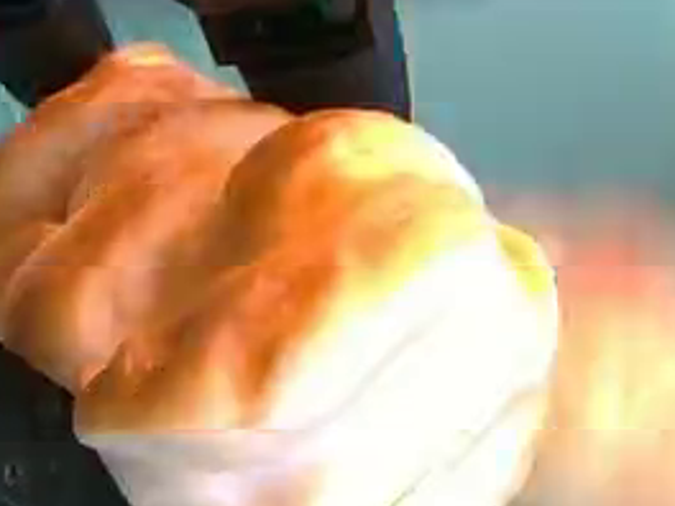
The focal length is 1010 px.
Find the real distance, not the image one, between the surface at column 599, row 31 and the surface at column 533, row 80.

47 millimetres

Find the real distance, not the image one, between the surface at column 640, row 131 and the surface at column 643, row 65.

47 millimetres

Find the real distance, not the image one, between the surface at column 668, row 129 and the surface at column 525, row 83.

54 millimetres

